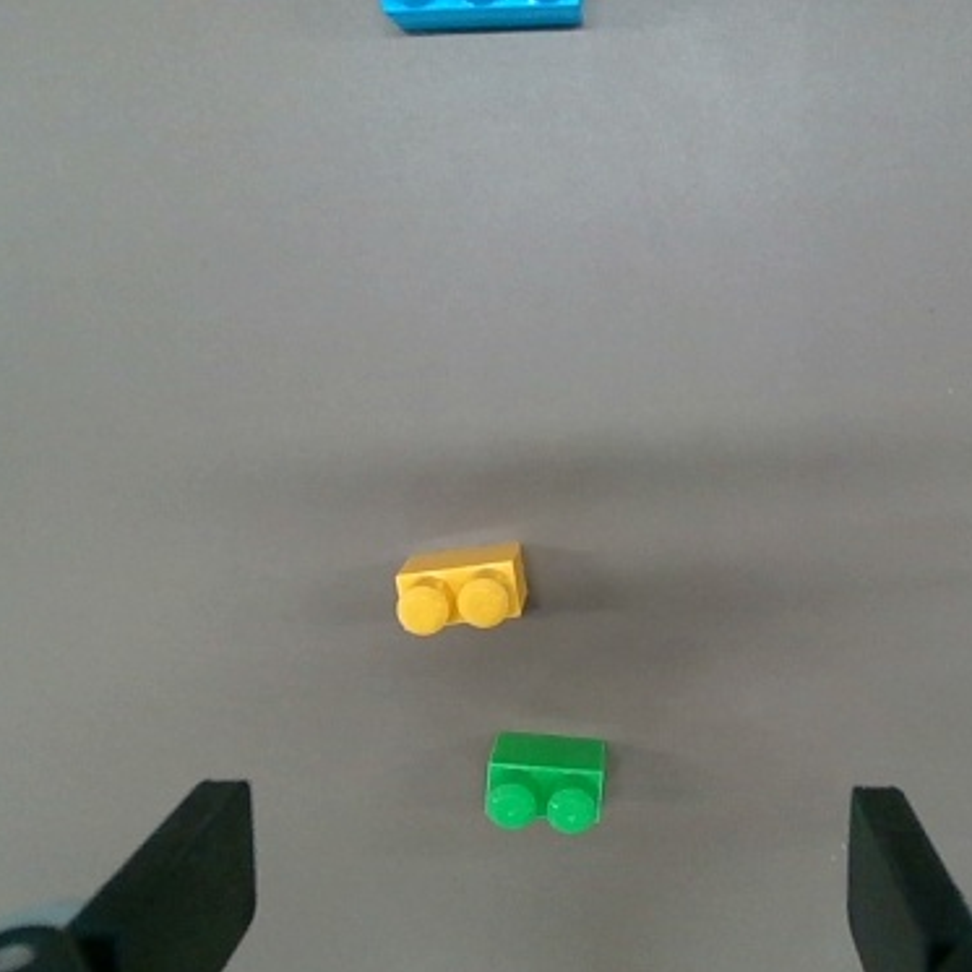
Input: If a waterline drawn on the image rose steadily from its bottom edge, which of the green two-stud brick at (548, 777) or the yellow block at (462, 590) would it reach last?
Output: the yellow block
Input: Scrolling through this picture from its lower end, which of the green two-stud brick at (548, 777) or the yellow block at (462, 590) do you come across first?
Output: the green two-stud brick
